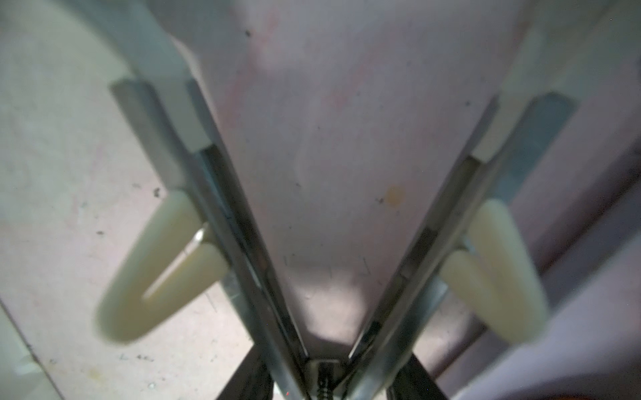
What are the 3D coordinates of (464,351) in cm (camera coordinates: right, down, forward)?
(6.0, 5.7, 9.7)

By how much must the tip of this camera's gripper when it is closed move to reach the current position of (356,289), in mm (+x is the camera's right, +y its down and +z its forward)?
(12, -22, -9)

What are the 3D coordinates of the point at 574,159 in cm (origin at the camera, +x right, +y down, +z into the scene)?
(7.1, -1.4, 6.4)

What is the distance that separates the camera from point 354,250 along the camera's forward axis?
78 mm

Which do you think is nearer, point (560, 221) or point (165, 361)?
point (560, 221)

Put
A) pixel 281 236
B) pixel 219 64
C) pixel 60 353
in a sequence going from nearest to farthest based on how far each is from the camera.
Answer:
pixel 219 64
pixel 281 236
pixel 60 353

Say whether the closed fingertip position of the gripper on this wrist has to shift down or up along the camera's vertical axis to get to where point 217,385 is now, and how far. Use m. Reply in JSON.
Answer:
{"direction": "down", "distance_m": 0.031}

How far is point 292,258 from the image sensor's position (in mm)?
80

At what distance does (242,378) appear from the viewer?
67 mm

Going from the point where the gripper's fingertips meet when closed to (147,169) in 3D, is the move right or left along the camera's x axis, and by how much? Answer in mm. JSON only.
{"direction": "left", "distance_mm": 52}

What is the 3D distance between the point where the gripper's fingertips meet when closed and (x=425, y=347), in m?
0.044

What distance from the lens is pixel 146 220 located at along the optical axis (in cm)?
7.4

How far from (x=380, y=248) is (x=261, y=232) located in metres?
0.041

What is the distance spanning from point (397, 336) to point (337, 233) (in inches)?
1.31

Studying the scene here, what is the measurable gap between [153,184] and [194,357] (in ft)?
0.256

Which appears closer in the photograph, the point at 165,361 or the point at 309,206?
the point at 309,206

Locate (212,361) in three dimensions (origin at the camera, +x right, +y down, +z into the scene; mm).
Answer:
(-52, 65, 103)

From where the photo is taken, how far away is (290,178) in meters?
0.068

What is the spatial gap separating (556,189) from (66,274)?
16.8 centimetres

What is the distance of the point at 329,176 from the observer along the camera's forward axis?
0.221 feet

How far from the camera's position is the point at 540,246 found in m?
0.075

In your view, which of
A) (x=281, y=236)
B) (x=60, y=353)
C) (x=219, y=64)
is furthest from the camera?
(x=60, y=353)

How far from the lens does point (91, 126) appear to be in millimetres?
62

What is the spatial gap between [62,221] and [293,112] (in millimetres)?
84

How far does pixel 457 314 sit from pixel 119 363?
15.1 centimetres

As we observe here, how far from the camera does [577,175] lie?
6.6 centimetres

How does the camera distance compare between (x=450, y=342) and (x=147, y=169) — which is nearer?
(x=147, y=169)
